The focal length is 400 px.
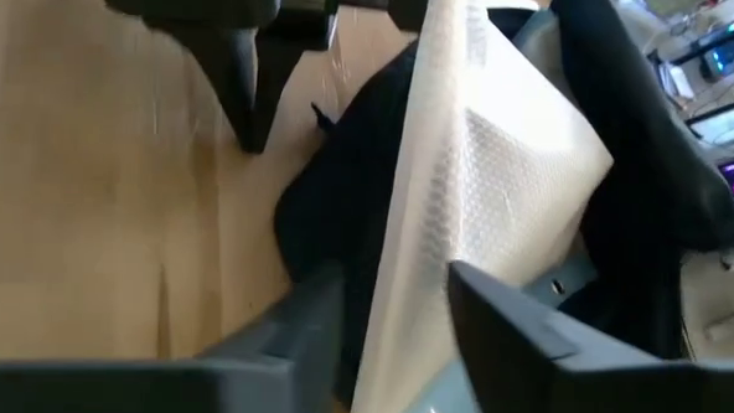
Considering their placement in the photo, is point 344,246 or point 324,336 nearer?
point 324,336

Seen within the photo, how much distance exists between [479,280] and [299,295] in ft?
0.130

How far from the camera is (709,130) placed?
117.10 inches

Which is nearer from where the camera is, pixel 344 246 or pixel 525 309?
pixel 525 309

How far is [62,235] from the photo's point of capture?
0.156 meters

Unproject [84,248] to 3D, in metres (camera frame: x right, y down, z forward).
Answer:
(-0.114, 0.017, 0.159)

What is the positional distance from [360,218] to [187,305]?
0.101 meters

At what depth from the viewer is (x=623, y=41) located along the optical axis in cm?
31.7

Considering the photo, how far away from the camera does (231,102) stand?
0.617 ft

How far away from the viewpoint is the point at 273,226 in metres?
0.209

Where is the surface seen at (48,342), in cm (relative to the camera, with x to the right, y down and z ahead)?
(-11.7, 5.0, 14.4)

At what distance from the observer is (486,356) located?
0.081m

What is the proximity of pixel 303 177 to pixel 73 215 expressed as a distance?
10.8 cm

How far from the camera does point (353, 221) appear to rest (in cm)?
22.9

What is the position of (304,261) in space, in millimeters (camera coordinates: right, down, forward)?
(-33, 28, 209)

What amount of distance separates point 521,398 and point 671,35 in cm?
455.8

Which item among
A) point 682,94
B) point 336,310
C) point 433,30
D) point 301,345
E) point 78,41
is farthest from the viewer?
point 682,94

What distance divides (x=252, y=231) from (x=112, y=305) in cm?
6.8

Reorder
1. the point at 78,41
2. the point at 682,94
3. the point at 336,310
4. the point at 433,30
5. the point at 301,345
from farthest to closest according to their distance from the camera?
the point at 682,94
the point at 78,41
the point at 433,30
the point at 336,310
the point at 301,345

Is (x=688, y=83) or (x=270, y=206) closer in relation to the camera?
(x=270, y=206)

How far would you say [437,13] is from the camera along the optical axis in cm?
14.1

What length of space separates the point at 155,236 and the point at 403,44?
9.20 inches

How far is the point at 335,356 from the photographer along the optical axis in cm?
8.8
